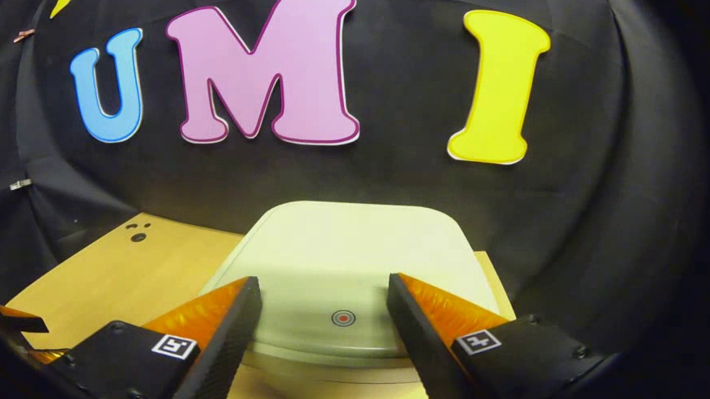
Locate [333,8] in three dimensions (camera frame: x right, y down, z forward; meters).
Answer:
(-0.019, -0.311, 0.279)

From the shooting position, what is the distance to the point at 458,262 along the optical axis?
0.205 m

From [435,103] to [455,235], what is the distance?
24.1 centimetres

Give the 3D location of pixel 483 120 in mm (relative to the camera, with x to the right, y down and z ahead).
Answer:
(216, -139, 371)

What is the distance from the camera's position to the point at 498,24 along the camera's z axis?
0.262 metres

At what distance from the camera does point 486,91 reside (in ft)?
1.108

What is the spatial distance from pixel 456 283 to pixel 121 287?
68.0 cm

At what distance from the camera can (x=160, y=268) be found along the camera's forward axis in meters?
0.502

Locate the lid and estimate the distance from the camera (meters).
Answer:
(350, 262), 0.204 meters

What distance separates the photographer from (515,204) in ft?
1.560

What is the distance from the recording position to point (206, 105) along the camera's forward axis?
38.3cm

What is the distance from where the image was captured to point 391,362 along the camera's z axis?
0.123 metres

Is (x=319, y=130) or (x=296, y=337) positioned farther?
(x=319, y=130)

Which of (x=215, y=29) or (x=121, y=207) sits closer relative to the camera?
(x=215, y=29)

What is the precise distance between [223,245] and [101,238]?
1.551 ft

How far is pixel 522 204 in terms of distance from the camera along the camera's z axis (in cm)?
47.2

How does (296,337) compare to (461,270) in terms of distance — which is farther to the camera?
(461,270)

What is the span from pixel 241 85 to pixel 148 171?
0.404 metres
